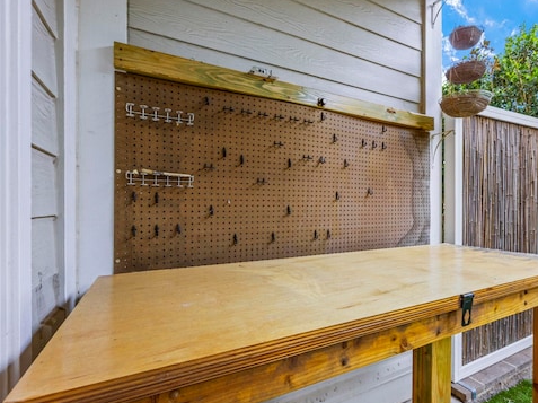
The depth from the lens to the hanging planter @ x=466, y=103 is two hundred eighty-eight centimetres.
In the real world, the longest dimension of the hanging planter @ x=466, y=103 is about forty-one centimetres.
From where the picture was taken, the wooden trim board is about two hundred thirty-two centimetres away.
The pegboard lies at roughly two hundred thirty-five centimetres from the camera.
